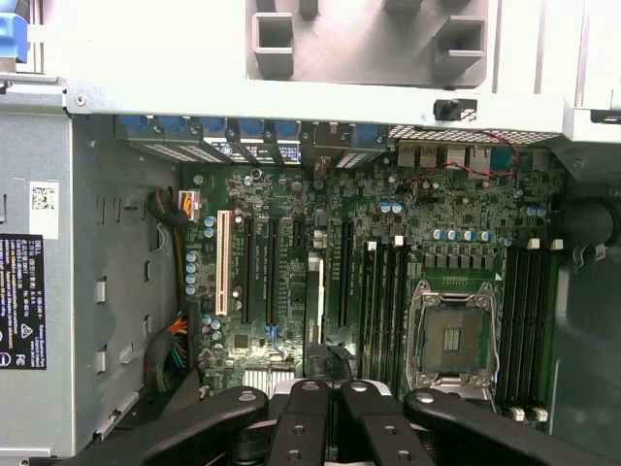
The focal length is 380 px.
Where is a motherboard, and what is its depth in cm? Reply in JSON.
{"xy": [378, 259], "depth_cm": 32.3}
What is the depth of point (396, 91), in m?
0.169
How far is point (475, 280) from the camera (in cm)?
32.9
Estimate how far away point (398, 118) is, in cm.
17.1
